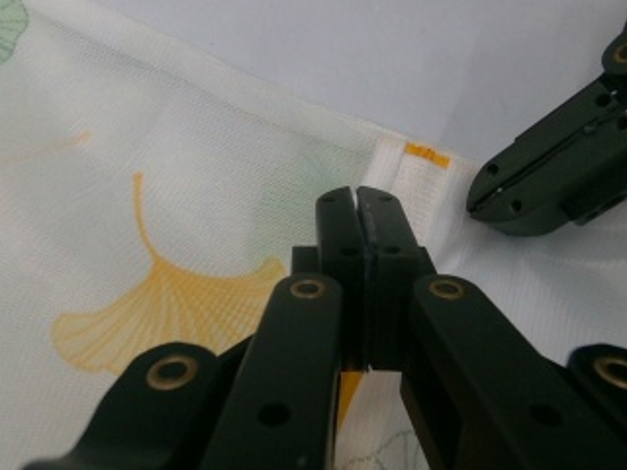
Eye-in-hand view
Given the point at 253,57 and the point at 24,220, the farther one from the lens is the point at 253,57.
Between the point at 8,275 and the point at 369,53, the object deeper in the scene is the point at 369,53.
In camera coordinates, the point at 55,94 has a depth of 12.9 cm.
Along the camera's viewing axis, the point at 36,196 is 11.7 cm out.
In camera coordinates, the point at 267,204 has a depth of 11.8 cm.
